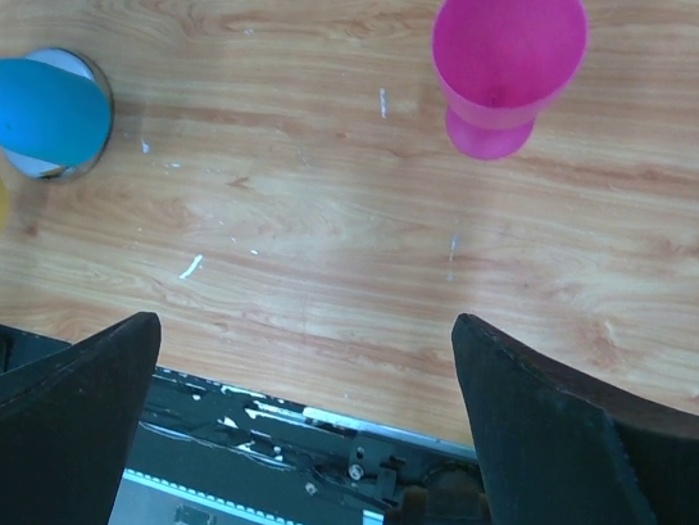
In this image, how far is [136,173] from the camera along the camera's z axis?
0.518 m

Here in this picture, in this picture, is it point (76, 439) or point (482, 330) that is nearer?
point (76, 439)

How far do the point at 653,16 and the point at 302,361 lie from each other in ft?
1.384

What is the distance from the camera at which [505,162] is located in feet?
1.441

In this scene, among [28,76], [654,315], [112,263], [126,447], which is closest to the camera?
[126,447]

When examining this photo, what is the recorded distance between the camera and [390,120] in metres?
0.460

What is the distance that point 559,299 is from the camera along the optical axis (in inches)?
17.01

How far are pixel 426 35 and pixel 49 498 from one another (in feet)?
1.498

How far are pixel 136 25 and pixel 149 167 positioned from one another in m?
0.153

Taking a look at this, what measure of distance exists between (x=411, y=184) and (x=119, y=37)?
352 mm

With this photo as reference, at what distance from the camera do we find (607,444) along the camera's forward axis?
72 mm

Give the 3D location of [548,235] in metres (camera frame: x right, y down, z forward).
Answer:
(0.169, -0.023, 0.433)

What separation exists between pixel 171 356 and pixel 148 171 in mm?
196

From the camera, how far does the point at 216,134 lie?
497 millimetres

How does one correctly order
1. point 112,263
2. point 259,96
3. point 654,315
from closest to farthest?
1. point 654,315
2. point 259,96
3. point 112,263

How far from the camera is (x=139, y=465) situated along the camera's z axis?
52.2cm

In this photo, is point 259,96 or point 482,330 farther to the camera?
point 259,96

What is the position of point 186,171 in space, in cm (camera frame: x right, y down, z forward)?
(-16.8, -9.4, 50.5)

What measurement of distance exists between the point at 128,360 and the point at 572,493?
0.102 meters

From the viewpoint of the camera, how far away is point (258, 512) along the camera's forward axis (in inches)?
19.43

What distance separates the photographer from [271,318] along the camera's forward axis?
48.9 centimetres

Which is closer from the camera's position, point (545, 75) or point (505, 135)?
point (545, 75)

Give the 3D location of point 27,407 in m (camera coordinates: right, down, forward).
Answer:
(-0.055, 0.025, 0.081)
